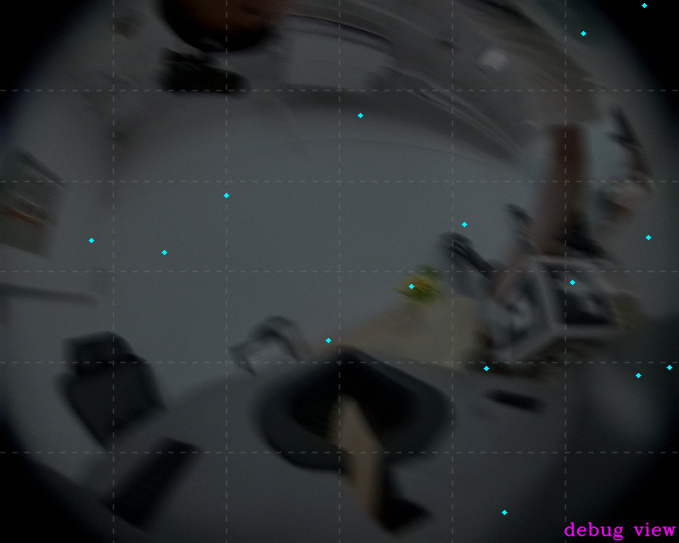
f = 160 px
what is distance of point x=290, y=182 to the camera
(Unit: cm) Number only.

96.6

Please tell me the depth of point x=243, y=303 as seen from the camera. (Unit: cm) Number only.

78.4

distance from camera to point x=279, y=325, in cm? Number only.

57.3

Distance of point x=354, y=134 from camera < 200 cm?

yes

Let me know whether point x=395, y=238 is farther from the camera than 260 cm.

no

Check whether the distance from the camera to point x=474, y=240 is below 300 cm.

yes

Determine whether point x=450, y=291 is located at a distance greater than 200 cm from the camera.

no

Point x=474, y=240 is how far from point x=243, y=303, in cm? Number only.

211.2

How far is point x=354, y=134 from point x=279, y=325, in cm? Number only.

162.7

